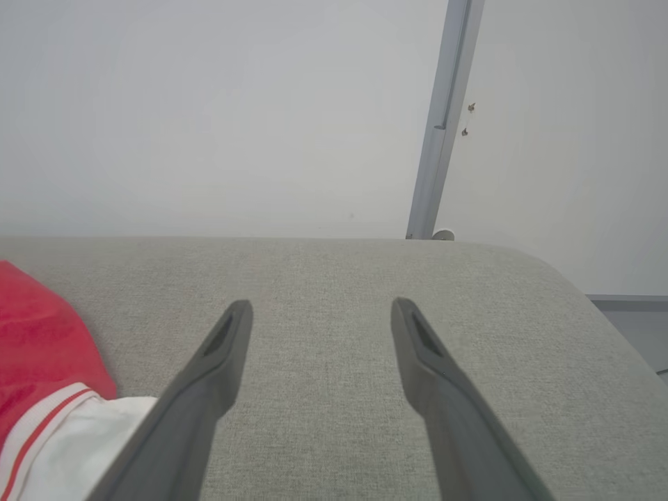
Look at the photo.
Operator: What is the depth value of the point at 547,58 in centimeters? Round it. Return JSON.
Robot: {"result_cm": 51}
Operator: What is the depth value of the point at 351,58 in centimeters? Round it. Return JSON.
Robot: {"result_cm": 47}
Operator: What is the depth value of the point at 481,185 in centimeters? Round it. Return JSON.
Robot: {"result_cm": 61}
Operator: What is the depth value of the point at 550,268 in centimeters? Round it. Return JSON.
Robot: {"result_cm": 41}
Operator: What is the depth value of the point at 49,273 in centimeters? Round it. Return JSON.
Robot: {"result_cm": 33}
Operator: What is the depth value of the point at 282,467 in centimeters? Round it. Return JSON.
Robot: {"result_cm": 19}
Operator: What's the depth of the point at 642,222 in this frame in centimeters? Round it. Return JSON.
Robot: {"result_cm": 68}
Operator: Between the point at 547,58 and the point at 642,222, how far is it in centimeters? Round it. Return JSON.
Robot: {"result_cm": 40}
